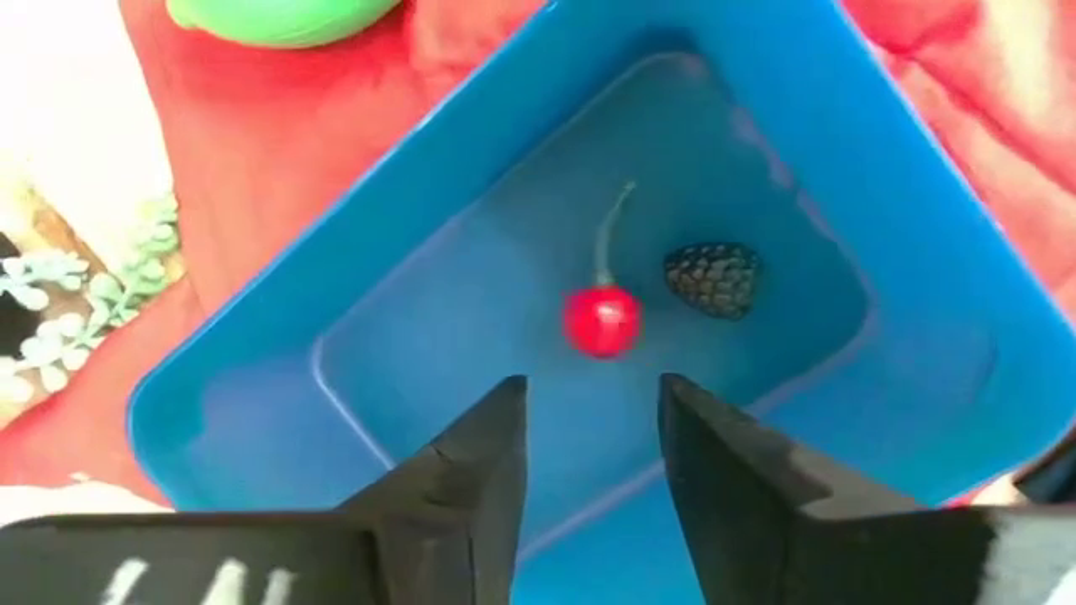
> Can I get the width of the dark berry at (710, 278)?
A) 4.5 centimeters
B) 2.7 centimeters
B)
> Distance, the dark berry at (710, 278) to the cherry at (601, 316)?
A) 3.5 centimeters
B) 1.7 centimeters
A)
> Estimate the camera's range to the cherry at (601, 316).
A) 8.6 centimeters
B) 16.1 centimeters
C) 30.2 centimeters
B)
